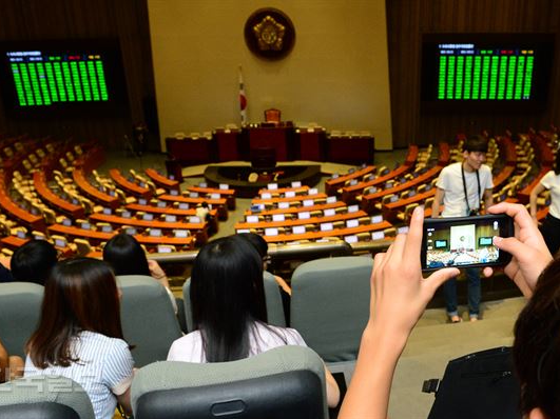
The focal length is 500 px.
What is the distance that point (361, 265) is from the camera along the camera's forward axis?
2.33 meters

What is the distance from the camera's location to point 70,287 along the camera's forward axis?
74.0 inches

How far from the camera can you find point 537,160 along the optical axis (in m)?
12.0

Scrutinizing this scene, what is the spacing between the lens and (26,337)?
245cm

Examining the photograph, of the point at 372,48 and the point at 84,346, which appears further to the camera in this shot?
the point at 372,48

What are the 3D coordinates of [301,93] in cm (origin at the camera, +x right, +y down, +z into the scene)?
(60, -330, 1419)

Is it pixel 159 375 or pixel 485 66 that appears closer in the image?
pixel 159 375

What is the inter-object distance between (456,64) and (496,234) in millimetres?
13104

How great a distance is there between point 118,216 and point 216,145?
5.01m

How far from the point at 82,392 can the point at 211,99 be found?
548 inches

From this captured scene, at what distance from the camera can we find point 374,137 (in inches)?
568

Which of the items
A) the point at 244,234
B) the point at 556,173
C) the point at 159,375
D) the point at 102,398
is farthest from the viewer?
the point at 556,173

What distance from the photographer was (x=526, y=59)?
13214mm

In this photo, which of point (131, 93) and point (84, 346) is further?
point (131, 93)

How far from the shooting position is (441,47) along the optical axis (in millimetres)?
13240

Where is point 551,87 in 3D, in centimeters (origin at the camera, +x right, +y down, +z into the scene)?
(769, -346, 1395)

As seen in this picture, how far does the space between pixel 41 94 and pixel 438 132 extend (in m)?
11.6

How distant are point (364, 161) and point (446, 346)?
10.6 meters

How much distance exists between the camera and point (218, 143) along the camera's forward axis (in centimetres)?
1348

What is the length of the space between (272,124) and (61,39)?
6638 mm

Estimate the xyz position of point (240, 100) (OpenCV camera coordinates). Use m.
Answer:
(-1.08, -3.03, 14.00)

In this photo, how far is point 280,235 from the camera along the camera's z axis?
719cm

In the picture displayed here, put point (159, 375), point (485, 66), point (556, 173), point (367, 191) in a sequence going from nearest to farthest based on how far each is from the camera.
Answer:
point (159, 375) → point (556, 173) → point (367, 191) → point (485, 66)
